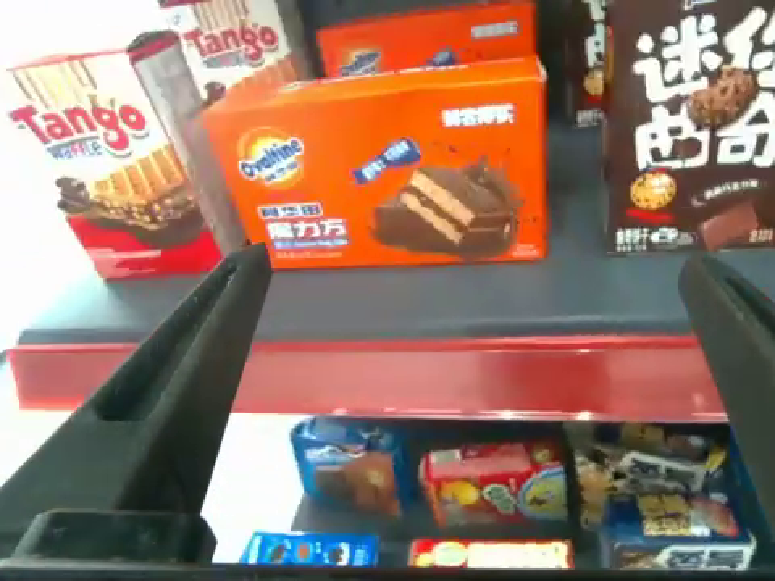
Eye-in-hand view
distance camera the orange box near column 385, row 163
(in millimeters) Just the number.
271

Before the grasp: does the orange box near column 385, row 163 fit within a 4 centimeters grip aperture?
no

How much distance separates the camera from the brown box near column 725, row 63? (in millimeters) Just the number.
227

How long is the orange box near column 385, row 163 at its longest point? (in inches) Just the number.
6.6

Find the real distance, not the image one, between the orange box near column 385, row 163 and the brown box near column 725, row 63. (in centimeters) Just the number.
16.0

